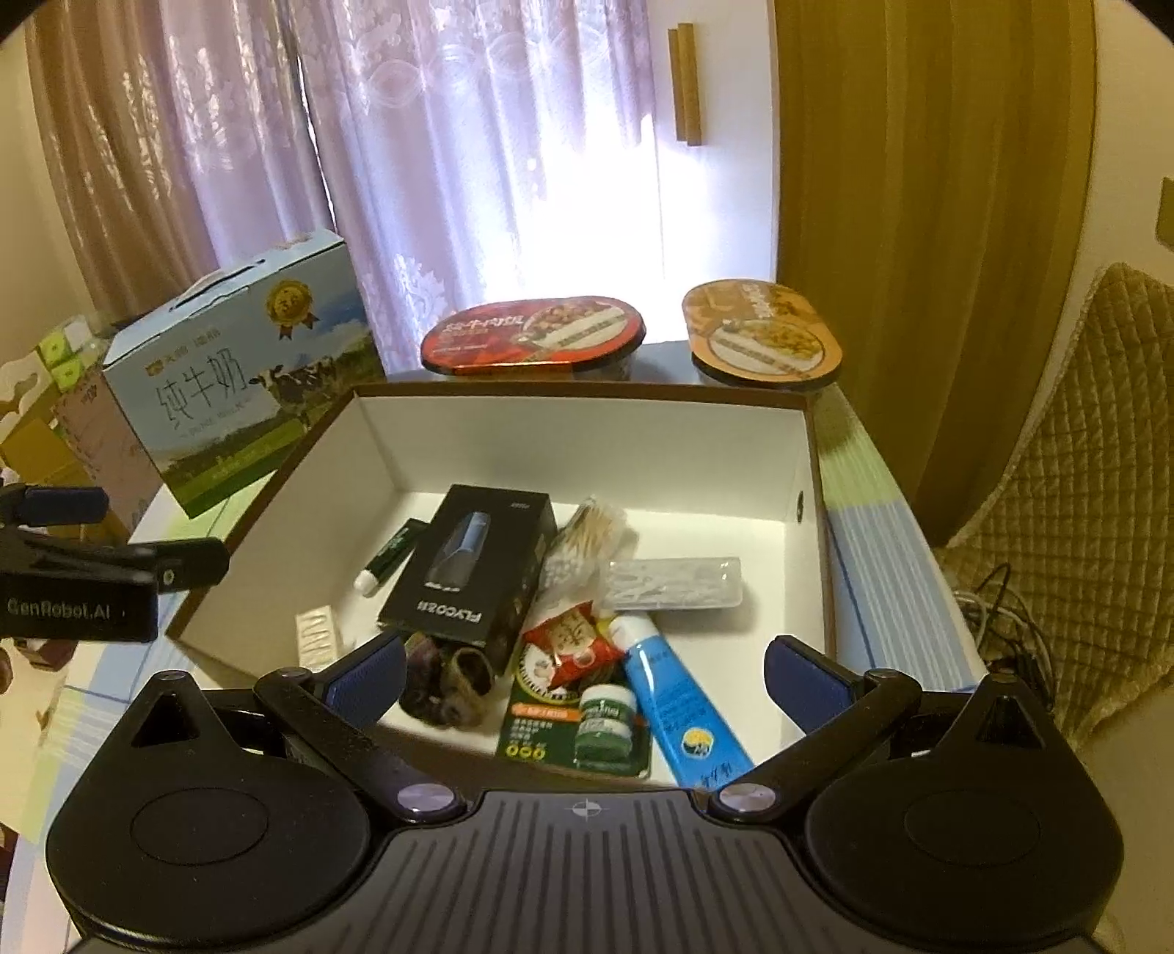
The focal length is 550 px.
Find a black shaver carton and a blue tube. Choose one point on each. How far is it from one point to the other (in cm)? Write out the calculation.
Black shaver carton: pixel (470, 566), depth ≈ 35.1 cm
Blue tube: pixel (679, 705), depth ≈ 29.5 cm
Gap in the image plane ≈ 14.8 cm
Depth gap = 35.1 - 29.5 = 5.6 cm
Distance = √(gap in the image plane² + depth gap²) = √(14.8² + 5.6²) = 15.8 cm
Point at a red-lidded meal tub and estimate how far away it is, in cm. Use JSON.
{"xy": [533, 337], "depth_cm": 46.8}
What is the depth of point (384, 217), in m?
1.221
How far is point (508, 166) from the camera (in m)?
1.141
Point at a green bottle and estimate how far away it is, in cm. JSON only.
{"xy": [606, 723], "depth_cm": 28.1}
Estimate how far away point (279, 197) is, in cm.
111.2
